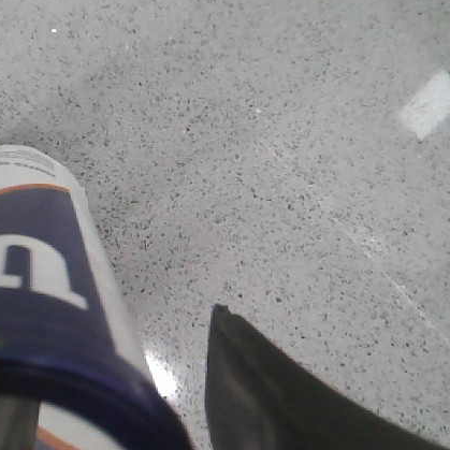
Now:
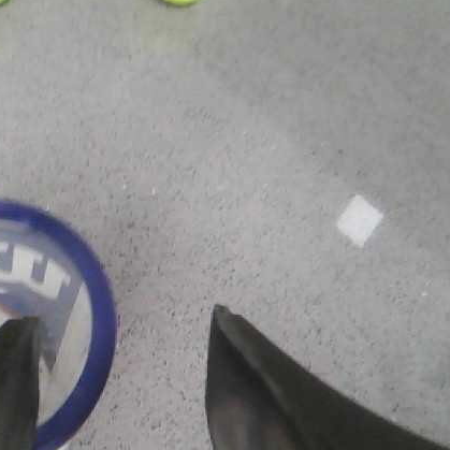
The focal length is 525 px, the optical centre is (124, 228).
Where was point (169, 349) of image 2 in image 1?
[242, 143]
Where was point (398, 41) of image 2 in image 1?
out of view
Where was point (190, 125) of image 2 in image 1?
out of view
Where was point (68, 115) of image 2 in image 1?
out of view
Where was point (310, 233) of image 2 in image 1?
[427, 31]
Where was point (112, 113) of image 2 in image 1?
out of view
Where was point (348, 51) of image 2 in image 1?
out of view
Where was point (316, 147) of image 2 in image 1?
out of view
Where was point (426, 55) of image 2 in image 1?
out of view
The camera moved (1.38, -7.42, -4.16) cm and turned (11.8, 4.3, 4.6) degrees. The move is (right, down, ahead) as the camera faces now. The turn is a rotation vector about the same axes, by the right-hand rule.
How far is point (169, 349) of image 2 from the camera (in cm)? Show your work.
Match in image 1: (242, 143)
Lens distortion: small
Without the rotation = (242, 143) rotated by (-11.8, -4.3, -4.6) degrees = (197, 245)
Parallax in y = 245 - 349 = -104 px
Pixels from centre = 245 - 228 = 17 px
Depth = (focal length · move down - pixels from centre · move ahead) / parallax = (525 · (-7.42) - 17 · (-4.16)) / (-104) = (-3895.5 - (-70.72)) / (-104) = -3824.78 / (-104) = 36.8 cm
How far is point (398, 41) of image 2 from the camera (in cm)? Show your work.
Match in image 1: out of view, so can't triangulate
Estimated depth ≈ 55.0 cm
